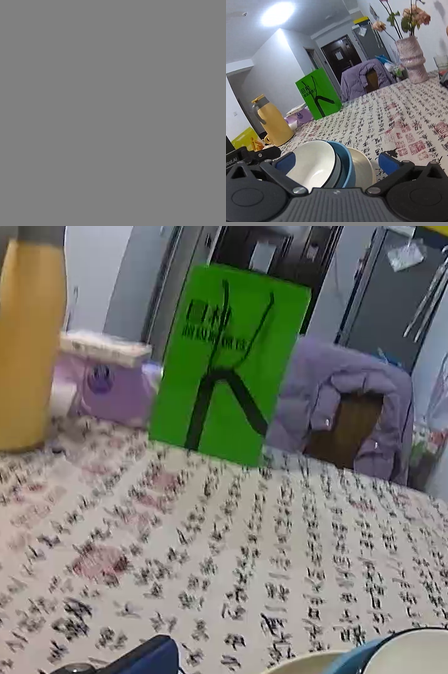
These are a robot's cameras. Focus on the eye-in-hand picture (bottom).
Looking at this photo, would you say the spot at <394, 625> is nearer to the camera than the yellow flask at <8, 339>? Yes.
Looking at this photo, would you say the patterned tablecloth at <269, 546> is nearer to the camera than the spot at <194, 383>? Yes.
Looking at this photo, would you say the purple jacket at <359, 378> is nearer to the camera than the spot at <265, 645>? No.
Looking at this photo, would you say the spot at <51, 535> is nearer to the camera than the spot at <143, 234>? Yes.
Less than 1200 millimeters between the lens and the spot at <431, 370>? No.
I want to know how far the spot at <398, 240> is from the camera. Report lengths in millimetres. 2902
